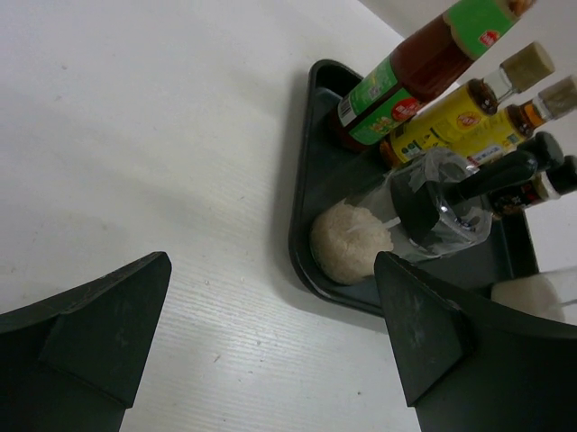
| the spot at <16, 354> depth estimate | 6.7 cm |
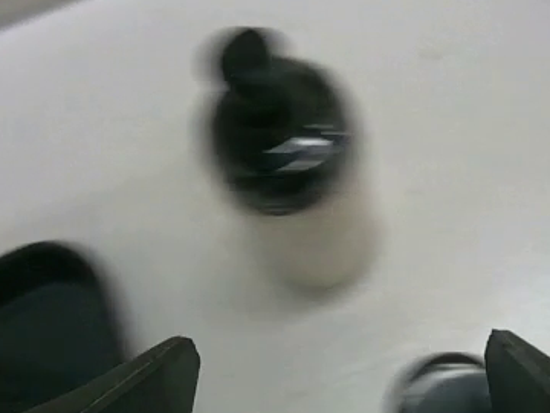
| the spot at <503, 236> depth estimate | 29.9 cm |
